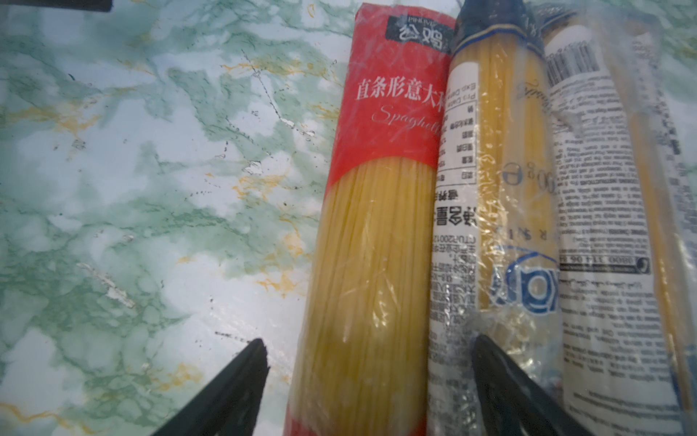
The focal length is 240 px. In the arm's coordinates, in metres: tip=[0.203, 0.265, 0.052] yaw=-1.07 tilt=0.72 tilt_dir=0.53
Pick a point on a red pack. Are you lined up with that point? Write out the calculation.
Red pack: pixel (376, 245)
Spot straight below the gripper: (365, 347)
Offset right in the picture ≈ 0.005 m
Offset up in the picture ≈ 0.039 m
Picture right, in the arm's axes = (cos(yaw), sin(yaw)) = (cos(-1.07), sin(-1.07)) = (0.480, -0.877)
Picture up, in the arm's axes = (-sin(yaw), cos(yaw)) = (0.877, 0.480)
Move = offset right × picture right + offset up × picture up = 0.005 × (0.480, -0.877) + 0.039 × (0.877, 0.480) = (0.037, 0.014) m
New position = tip + move = (0.203, 0.265) + (0.037, 0.014) = (0.240, 0.279) m
Length of the move = √(0.037² + 0.014²) = 0.040 m
Lined up (within 0.02 m)? 0.040 ≥ 0.02, so no
